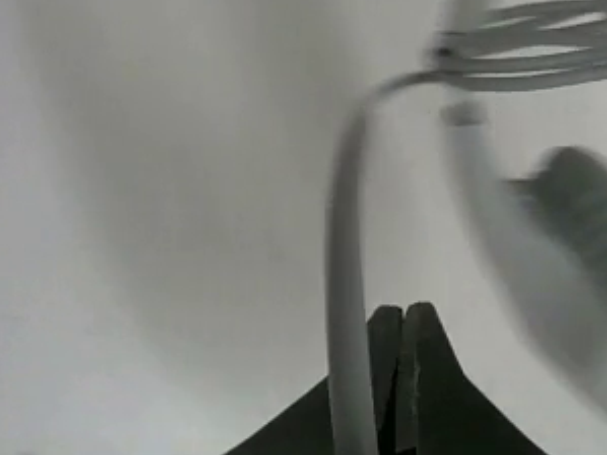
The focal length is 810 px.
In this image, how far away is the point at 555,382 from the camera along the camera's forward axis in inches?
21.94

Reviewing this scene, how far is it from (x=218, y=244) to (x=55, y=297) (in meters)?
0.092

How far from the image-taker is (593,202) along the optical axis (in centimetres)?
24.1

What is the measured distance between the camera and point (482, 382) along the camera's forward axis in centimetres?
53.4

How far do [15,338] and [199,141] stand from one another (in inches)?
5.77

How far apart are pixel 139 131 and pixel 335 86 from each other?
5.11 inches

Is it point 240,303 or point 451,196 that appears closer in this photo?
point 240,303

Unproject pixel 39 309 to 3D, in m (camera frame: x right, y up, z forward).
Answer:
(-0.135, -0.043, 0.444)

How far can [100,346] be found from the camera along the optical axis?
1.482 feet

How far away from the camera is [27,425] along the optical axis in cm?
43.4

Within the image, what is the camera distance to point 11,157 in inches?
17.74

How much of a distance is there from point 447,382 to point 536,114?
52.1 centimetres

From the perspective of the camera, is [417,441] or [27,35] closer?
[417,441]

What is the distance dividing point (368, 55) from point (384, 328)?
1.416 ft

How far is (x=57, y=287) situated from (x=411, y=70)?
266mm

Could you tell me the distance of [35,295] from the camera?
44.4cm

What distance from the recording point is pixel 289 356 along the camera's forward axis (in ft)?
1.602

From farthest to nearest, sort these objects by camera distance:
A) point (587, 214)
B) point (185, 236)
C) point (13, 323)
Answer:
point (185, 236) → point (13, 323) → point (587, 214)

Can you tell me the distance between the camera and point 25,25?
463 mm

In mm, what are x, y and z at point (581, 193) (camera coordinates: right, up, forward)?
(87, 11, 242)

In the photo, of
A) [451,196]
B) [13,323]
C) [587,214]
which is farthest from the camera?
[451,196]

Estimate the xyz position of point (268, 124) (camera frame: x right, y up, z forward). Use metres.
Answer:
(-0.020, 0.063, 0.506)

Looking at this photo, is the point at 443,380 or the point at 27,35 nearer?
the point at 443,380
